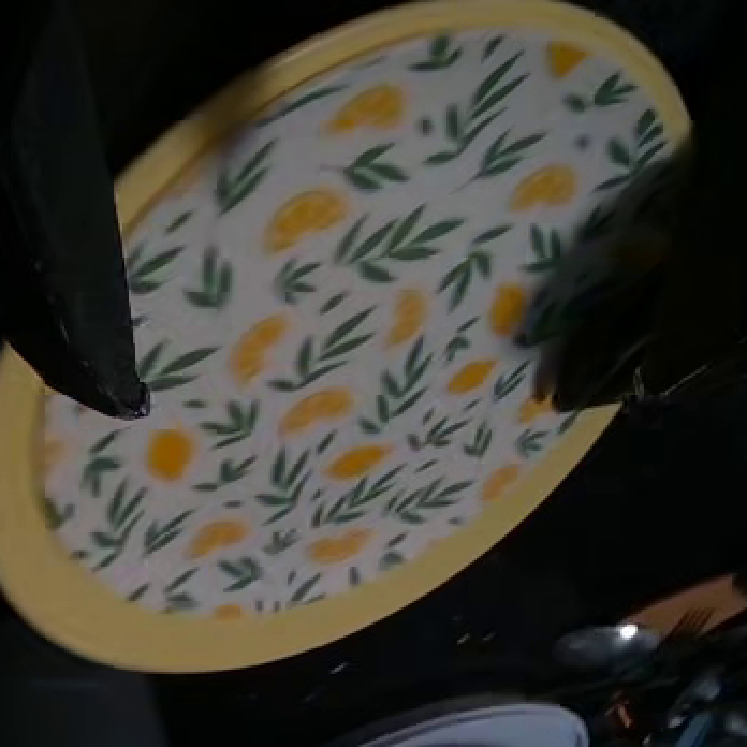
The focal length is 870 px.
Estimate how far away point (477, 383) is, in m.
0.225
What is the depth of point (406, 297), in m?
0.194
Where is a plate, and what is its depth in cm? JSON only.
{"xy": [365, 235], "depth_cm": 17.7}
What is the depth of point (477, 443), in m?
0.243
